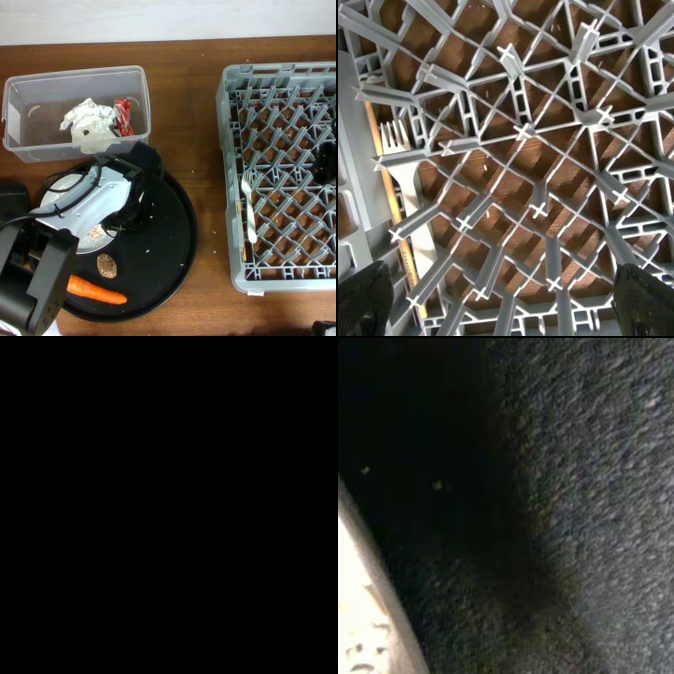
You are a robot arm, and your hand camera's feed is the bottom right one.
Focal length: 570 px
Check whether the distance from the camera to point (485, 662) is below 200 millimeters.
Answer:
yes
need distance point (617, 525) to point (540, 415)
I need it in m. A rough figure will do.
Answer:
0.02
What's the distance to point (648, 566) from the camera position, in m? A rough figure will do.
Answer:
0.08
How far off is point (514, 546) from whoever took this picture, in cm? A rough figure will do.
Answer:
8
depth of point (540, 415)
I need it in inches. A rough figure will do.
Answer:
3
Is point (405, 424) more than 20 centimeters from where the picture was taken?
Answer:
no
